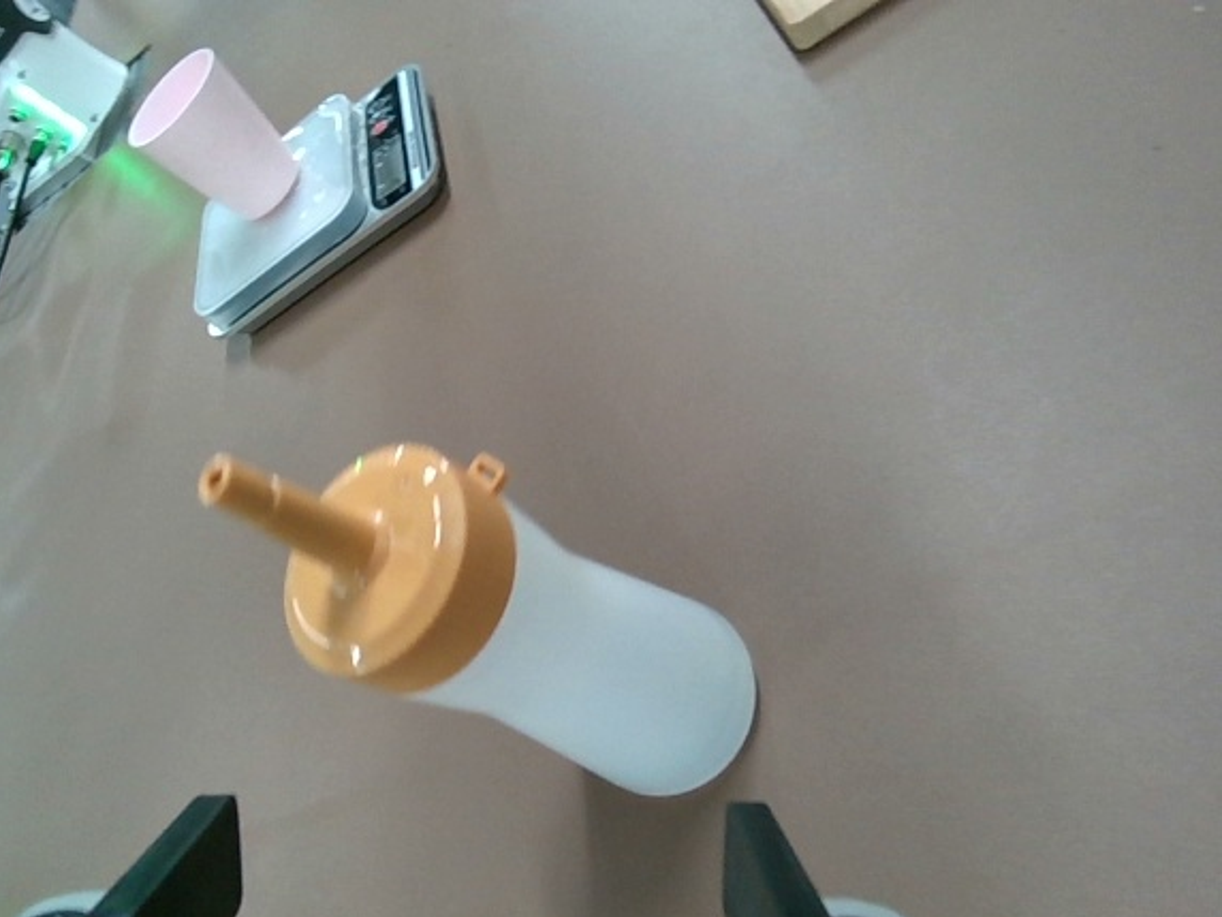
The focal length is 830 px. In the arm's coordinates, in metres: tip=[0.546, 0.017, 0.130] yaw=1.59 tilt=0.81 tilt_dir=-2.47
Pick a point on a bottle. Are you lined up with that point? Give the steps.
Bottle: pixel (539, 642)
Where the gripper would land if it went straight down: (733, 867)
Error right in the image: about 0.005 m (measured parallel to the ground, though from here the point appears left of the landing spot)
Error up in the image: about 0.039 m
Image right, in the arm's axes = (cos(yaw), sin(yaw)) = (cos(1.59), sin(1.59)) = (-0.019, 1.000)
Image up, in the arm's axes = (-sin(yaw), cos(yaw)) = (-1.000, -0.019)
Move = error right * image right + error up * image up = 0.005 * (-0.019, 1.000) + 0.039 * (-1.000, -0.019) = (-0.039, 0.004) m
Goal = tip + move = (0.546, 0.017) + (-0.039, 0.004) = (0.507, 0.021) m
Length of the move = sqrt((-0.039)^2 + 0.004^2) = 0.039 m
Lined up (within 0.02 m)? 0.039 >= 0.02, so no
